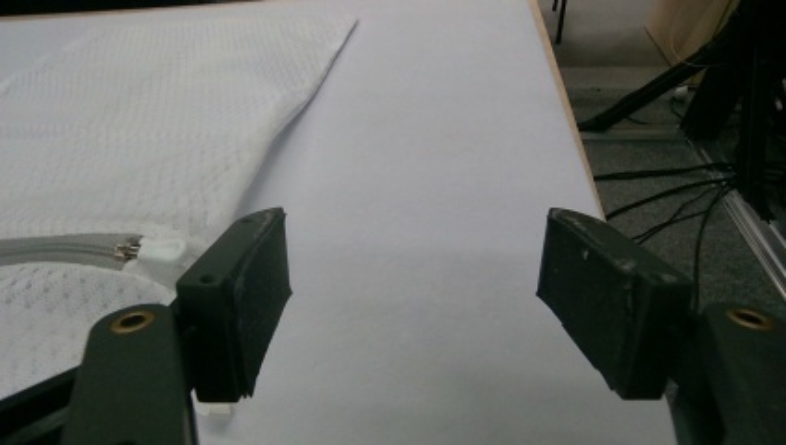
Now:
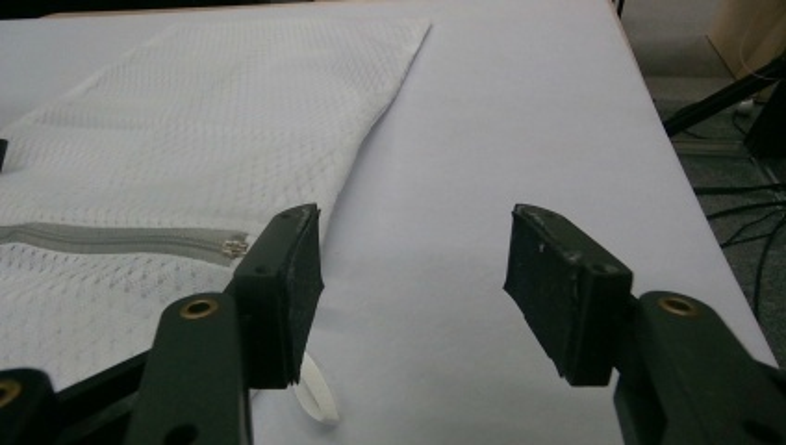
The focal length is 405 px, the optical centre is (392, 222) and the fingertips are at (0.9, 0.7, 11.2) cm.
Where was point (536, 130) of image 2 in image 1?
[449, 122]
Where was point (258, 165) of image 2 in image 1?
[166, 168]
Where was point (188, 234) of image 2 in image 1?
[80, 240]
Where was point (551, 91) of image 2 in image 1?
[466, 84]
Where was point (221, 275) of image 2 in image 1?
[112, 279]
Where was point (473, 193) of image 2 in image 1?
[383, 186]
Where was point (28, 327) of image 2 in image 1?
out of view
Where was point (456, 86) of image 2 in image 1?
[376, 81]
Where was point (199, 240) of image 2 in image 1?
[90, 245]
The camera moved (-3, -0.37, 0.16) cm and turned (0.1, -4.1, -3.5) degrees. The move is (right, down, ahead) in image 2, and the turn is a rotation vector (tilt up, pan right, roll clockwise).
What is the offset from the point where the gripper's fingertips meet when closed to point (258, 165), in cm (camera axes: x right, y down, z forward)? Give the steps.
Same point in image 1: (166, 168)
Lens distortion: small
Corrected for the turn = (166, 168) rotated by (-0.1, 4.1, 3.5) degrees = (206, 158)
Parallax in x = 206 - 258 = -52 px
Pixels from centre = 206 - 392 = -186 px
Depth = (focal length * move right - pixels from centre * move ahead) / parallax = (405 * (-3) - (-186) * 0.16) / (-52) = (-1215 - (-29.76)) / (-52) = -1185.24 / (-52) = 22.8 cm
Right of the camera = (x - centre x) * depth / focal length = (258 - 392) * 22.8 / 405 = -7.5 cm
Down from the camera = (y - centre y) * depth / focal length = (165 - 222) * 22.8 / 405 = -3.2 cm
Offset = (right, down, depth) - fingertips = (-7.5, -3.2, 22.8) - (0.9, 0.7, 11.2) = (-8.4, -3.9, 11.6) cm
Is that point where the fingertips would close? no
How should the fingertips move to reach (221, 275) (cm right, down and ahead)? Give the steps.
Same point in image 1: (112, 279)
Lens distortion: small
Corrected for the turn = (112, 279) rotated by (-0.1, 4.1, 3.5) degrees = (150, 262)
Parallax in x = 150 - 221 = -71 px
Pixels from centre = 150 - 392 = -242 px
Depth = (focal length * move right - pixels from centre * move ahead) / parallax = (405 * (-3) - (-242) * 0.16) / (-71) = (-1215 - (-38.72)) / (-71) = -1176.28 / (-71) = 16.6 cm
Right of the camera = (x - centre x) * depth / focal length = (221 - 392) * 16.6 / 405 = -7.0 cm
Down from the camera = (y - centre y) * depth / focal length = (275 - 222) * 16.6 / 405 = 2.2 cm
Offset = (right, down, depth) - fingertips = (-7.0, 2.2, 16.6) - (0.9, 0.7, 11.2) = (-7.9, 1.5, 5.4) cm
Is that point where the fingertips would close? no
